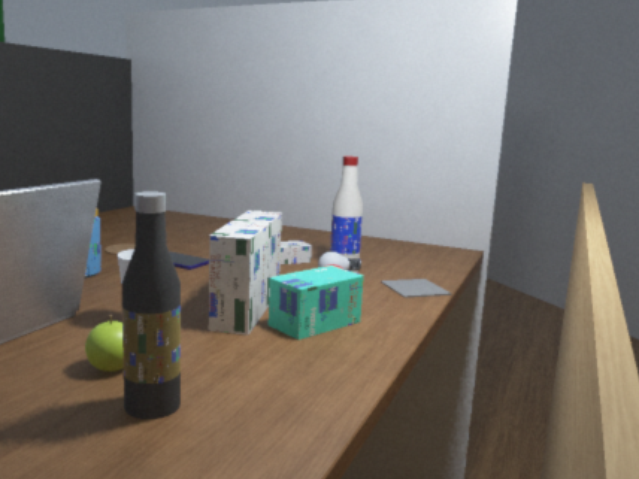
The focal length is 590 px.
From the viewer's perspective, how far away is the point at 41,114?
1.458 metres

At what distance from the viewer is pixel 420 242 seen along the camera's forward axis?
1.515 metres

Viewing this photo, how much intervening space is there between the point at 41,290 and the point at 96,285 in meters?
0.240

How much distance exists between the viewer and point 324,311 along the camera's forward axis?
33.81 inches

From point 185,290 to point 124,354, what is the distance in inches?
17.11

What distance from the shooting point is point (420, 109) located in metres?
1.455

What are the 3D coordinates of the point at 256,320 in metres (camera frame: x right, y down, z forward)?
(-0.095, 0.121, 0.880)

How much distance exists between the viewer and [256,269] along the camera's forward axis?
85.4cm

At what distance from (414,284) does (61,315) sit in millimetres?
629

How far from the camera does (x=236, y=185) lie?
5.536 feet

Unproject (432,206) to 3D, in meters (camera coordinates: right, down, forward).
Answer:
(0.276, -0.081, 1.487)

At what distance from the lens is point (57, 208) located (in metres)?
0.751

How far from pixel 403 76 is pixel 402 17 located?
13.9 centimetres

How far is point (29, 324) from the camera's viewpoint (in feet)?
2.570

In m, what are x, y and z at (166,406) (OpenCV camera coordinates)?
(-0.159, 0.174, 0.602)

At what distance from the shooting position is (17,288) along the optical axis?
73.8 cm
